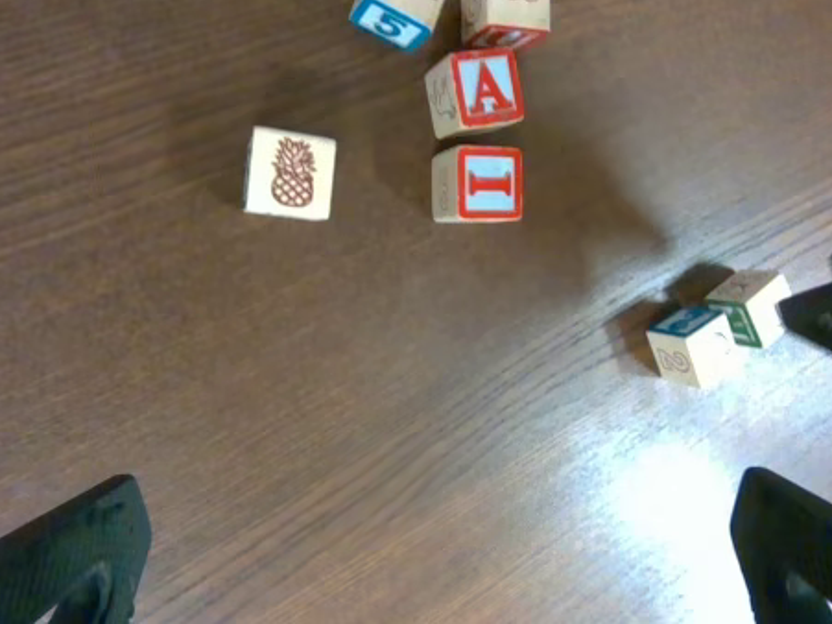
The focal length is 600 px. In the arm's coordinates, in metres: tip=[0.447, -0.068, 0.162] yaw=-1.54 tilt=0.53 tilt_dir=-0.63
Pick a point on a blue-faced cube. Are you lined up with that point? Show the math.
Blue-faced cube: at (690, 338)
Going straight down, the gripper lands at: (304, 353)
Offset right in the picture ~ 0.183 m
Offset up in the picture ~ 0.003 m
Picture right, in the arm's axes = (cos(yaw), sin(yaw)) = (cos(-1.54), sin(-1.54)) = (0.031, -1.000)
Picture up, in the arm's axes = (-sin(yaw), cos(yaw)) = (1.000, 0.031)
Move = offset right * picture right + offset up * picture up = 0.183 * (0.031, -1.000) + 0.003 * (1.000, 0.031) = (0.009, -0.183) m
Target = tip + move = (0.447, -0.068) + (0.009, -0.183) = (0.456, -0.251) m
Length of the move = sqrt(0.009**2 + (-0.183)**2) = 0.183 m
Lined up (within 0.02 m)? 0.183 >= 0.02, so no
